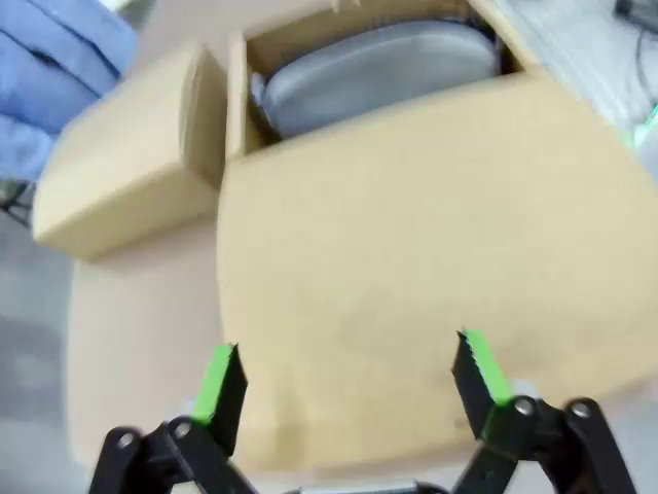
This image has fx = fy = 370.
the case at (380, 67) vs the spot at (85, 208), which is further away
the spot at (85, 208)
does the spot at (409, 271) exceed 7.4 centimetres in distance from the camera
yes
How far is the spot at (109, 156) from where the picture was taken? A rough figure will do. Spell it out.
thirty-two centimetres
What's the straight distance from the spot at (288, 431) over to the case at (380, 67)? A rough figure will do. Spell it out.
twenty-six centimetres
